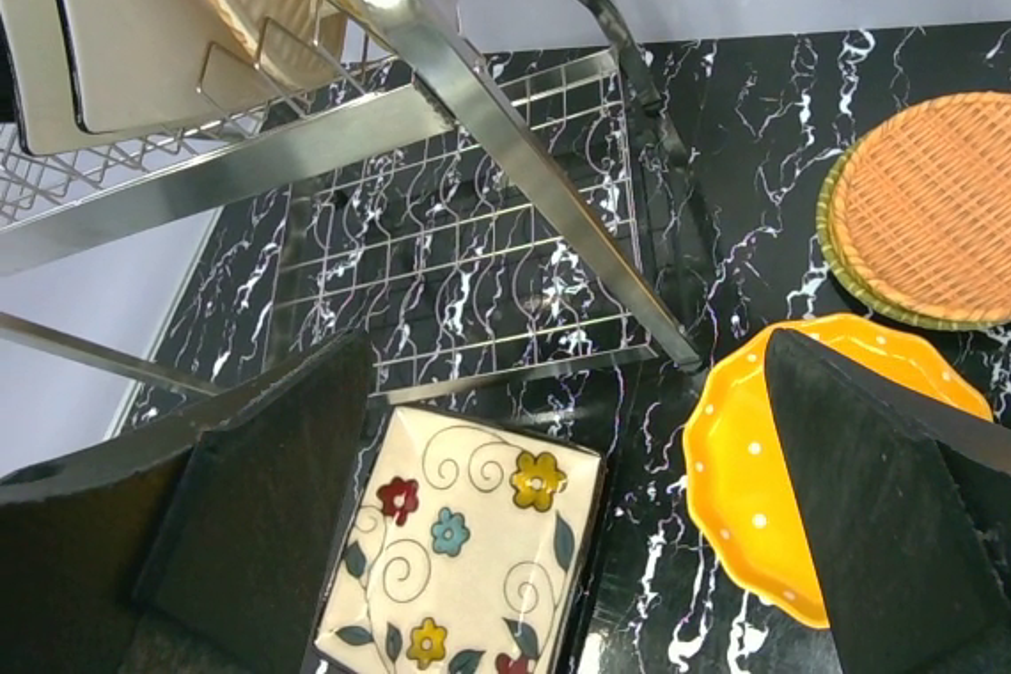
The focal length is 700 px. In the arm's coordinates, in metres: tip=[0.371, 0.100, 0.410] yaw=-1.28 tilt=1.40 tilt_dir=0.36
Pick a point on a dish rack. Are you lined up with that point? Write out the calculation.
Dish rack: pixel (387, 123)
Going straight down, the gripper lands at: (795, 547)
Gap right in the picture ≈ -0.093 m
Gap up in the picture ≈ 0.124 m
Picture right, in the arm's axes = (cos(yaw), sin(yaw)) = (cos(-1.28), sin(-1.28)) = (0.287, -0.958)
Picture up, in the arm's axes = (-sin(yaw), cos(yaw)) = (0.958, 0.287)
Move = gap right × picture right + gap up × picture up = -0.093 × (0.287, -0.958) + 0.124 × (0.958, 0.287) = (0.092, 0.125) m
Goal = tip + move = (0.371, 0.100) + (0.092, 0.125) = (0.463, 0.225) m
Distance to move = √(0.092² + 0.125²) = 0.155 m
Lined up (within 0.02 m)? 0.155 ≥ 0.02, so no
